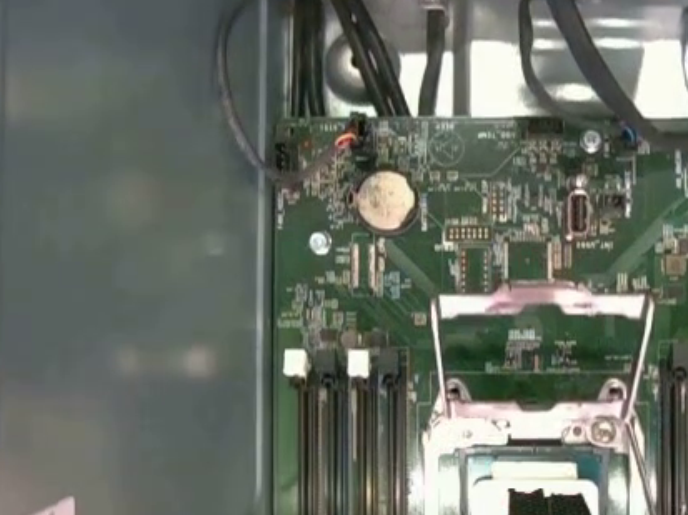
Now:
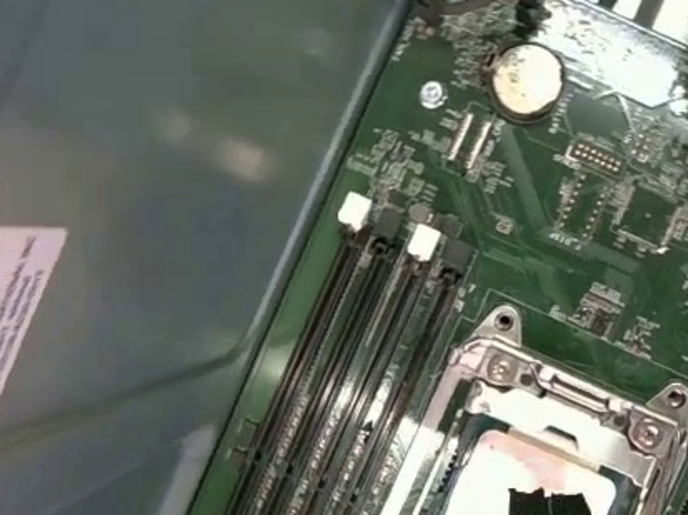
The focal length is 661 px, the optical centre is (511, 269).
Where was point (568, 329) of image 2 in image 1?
[506, 376]
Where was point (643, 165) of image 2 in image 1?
[506, 223]
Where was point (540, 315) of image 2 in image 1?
[479, 375]
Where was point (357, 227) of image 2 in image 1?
[303, 374]
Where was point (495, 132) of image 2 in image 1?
[381, 250]
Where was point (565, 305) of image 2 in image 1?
[495, 359]
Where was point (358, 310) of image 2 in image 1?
[335, 436]
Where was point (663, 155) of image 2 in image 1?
[519, 209]
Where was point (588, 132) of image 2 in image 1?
[452, 217]
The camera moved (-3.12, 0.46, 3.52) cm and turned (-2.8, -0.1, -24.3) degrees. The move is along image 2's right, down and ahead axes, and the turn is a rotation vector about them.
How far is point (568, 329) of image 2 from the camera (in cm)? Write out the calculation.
In image 1: (506, 376)
Lens distortion: small
With the camera's turn undone = (506, 376) rotated by (2.8, 0.1, 24.3) degrees = (471, 333)
Shift in x = 471 - 568 = -97 px
Pixels from centre = 471 - 511 = -40 px
Depth = (focal length · move right - pixels from centre · move ahead) / shift = (661 · (-3.12) - (-40) · 3.52) / (-97) = (-2062.32 - (-140.8)) / (-97) = -1921.52 / (-97) = 19.8 cm
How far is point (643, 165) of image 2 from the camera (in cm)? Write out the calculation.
In image 1: (506, 223)
Lens distortion: small
With the camera's turn undone = (506, 223) rotated by (2.8, 0.1, 24.3) degrees = (533, 194)
Shift in x = 533 - 643 = -110 px
Pixels from centre = 533 - 511 = 22 px
Depth = (focal length · move right - pixels from centre · move ahead) / shift = (661 · (-3.12) - 22 · 3.52) / (-110) = (-2062.32 - 77.44) / (-110) = -2139.76 / (-110) = 19.5 cm
